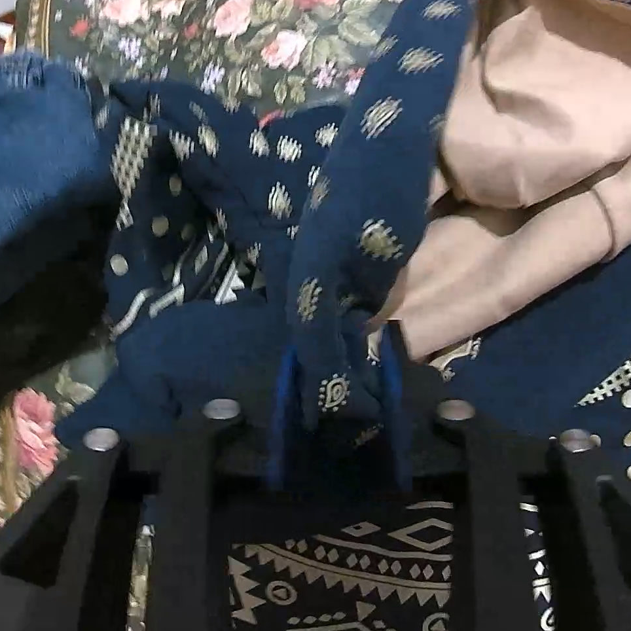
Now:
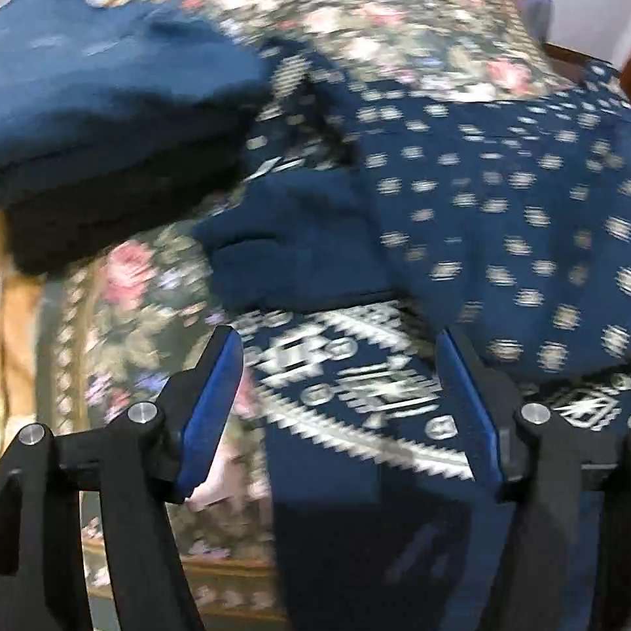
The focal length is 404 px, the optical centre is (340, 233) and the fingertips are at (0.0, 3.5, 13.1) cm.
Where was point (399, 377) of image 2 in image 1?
out of view
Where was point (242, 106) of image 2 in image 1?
[85, 209]
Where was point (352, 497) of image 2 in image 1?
out of view
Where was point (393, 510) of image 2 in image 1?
out of view
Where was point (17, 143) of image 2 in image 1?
out of view
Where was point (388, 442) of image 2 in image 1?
out of view
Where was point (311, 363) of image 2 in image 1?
[248, 607]
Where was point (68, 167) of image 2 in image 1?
out of view
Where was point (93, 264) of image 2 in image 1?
[3, 414]
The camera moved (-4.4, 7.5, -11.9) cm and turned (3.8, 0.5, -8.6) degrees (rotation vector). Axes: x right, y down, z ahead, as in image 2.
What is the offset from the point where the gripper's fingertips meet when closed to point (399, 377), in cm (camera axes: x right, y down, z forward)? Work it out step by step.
In image 1: out of view, so can't triangulate
Estimated depth ≈ 20.1 cm
Right of the camera ≈ 3.1 cm
Down from the camera ≈ 7.5 cm
From the fingertips = (right, down, depth) − fingertips = (3.1, 7.5, 20.1) − (0.0, 3.5, 13.1) = (3.1, 4.0, 7.0) cm
Between the fingers? no
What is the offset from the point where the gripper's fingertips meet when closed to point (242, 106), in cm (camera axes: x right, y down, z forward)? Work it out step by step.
In image 1: (85, 209)
Lens distortion: too large to triangulate
Estimated depth ≈ 26.9 cm
Right of the camera ≈ -6.9 cm
Down from the camera ≈ -9.0 cm
From the fingertips = (right, down, depth) − fingertips = (-6.9, -9.0, 26.9) − (0.0, 3.5, 13.1) = (-6.9, -12.5, 13.8) cm
Between the fingers? no
